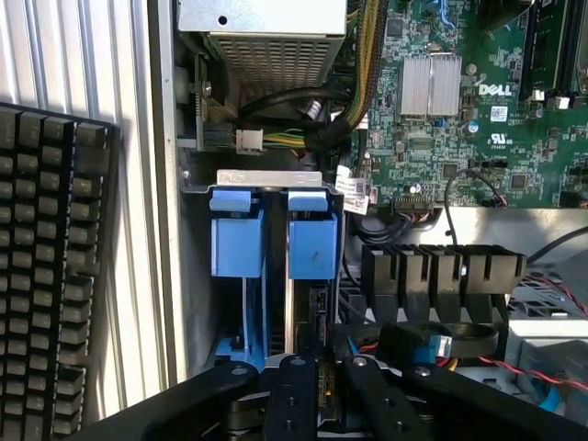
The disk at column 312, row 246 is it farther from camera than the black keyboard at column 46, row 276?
no
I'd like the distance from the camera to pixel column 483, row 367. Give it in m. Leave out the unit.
0.240
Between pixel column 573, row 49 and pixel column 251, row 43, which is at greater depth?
pixel column 573, row 49
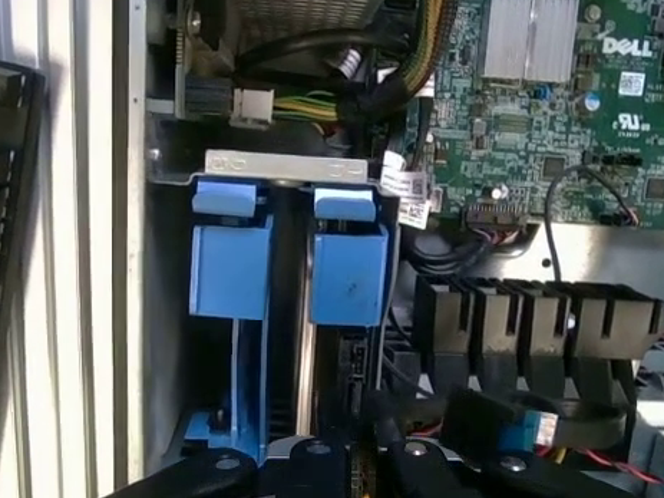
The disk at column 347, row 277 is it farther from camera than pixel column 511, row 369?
no
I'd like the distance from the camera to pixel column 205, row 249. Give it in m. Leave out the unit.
0.157
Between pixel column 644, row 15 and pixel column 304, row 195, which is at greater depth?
pixel column 644, row 15
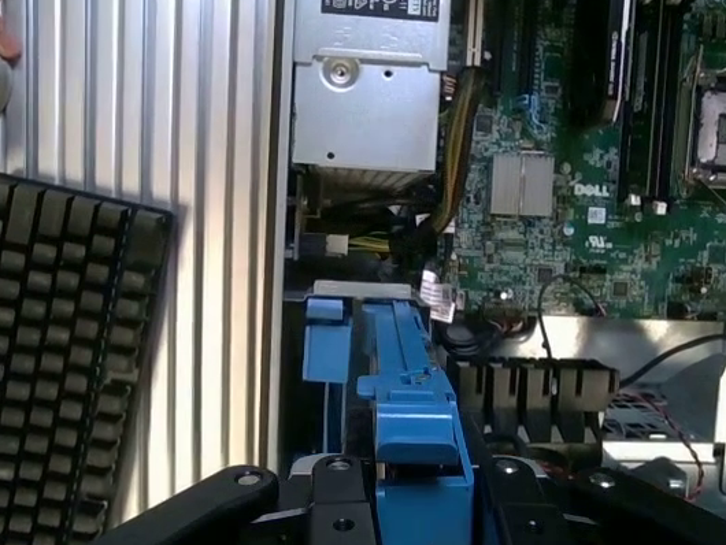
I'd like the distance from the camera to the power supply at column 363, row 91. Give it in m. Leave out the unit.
0.231
